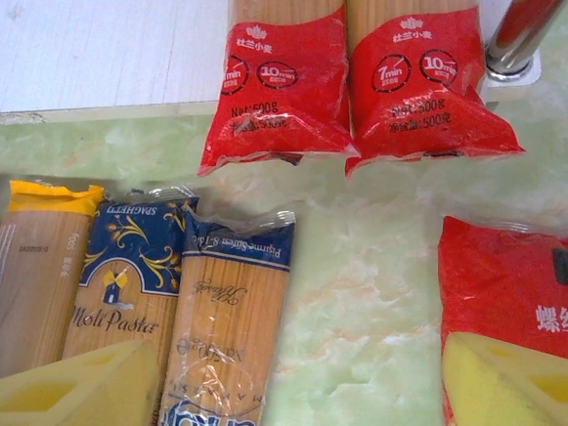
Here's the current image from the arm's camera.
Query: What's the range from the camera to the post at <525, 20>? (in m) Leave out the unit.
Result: 0.178
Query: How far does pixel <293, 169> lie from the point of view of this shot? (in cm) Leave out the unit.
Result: 29.4
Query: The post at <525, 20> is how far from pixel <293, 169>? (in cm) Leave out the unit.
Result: 17.0
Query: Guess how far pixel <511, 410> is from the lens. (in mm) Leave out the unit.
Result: 64
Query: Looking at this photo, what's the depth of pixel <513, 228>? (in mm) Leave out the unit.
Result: 255
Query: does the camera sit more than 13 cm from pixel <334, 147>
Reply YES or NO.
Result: YES
